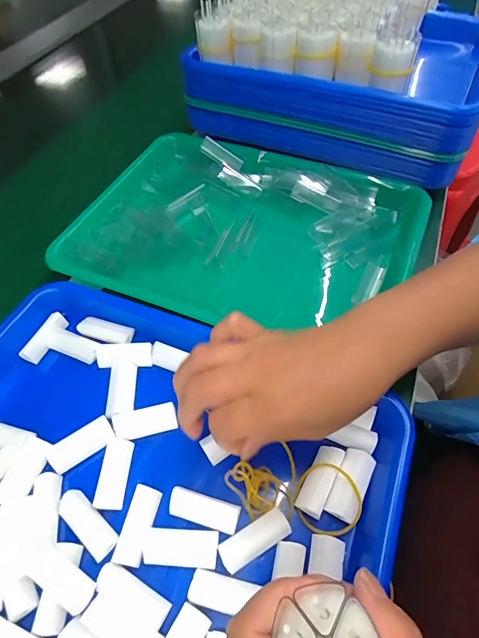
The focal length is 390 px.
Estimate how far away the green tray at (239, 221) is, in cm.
40.7
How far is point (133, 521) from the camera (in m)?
0.247
